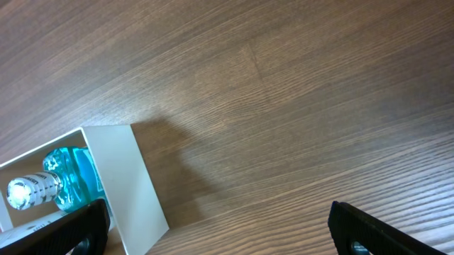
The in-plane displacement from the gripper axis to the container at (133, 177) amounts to 13.5 cm left and 13.7 cm down.
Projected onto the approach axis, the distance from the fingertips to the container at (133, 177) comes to 20.3 cm.
